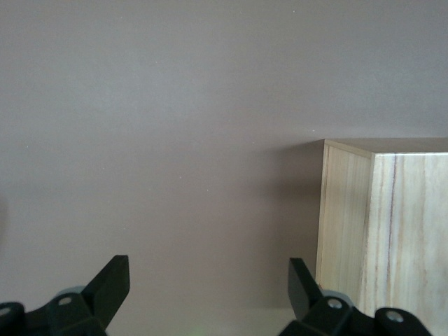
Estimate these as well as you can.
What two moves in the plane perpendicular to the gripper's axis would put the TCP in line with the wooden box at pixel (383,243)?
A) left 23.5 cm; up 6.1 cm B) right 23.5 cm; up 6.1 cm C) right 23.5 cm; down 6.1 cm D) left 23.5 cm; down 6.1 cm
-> C
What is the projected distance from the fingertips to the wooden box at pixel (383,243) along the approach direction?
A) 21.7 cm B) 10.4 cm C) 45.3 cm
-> A
